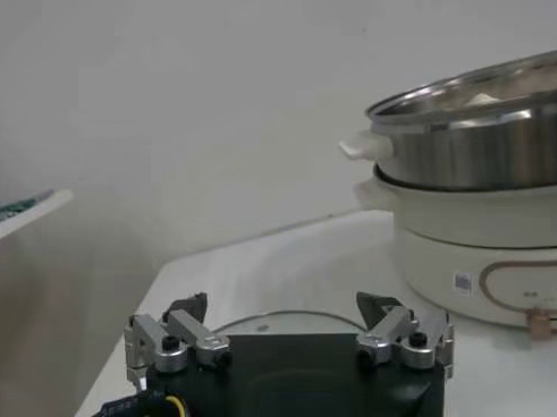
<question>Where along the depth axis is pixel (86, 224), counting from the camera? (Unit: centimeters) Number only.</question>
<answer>76</answer>
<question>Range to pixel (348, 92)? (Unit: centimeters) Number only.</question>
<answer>69</answer>
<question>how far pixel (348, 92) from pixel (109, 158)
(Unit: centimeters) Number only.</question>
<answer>48</answer>
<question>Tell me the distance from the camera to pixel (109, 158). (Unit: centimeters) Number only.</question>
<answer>72</answer>
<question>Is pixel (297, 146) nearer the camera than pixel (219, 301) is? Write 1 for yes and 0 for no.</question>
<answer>0</answer>
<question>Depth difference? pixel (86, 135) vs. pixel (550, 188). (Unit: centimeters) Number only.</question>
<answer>42</answer>
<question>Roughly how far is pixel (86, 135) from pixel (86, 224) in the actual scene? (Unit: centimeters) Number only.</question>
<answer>19</answer>
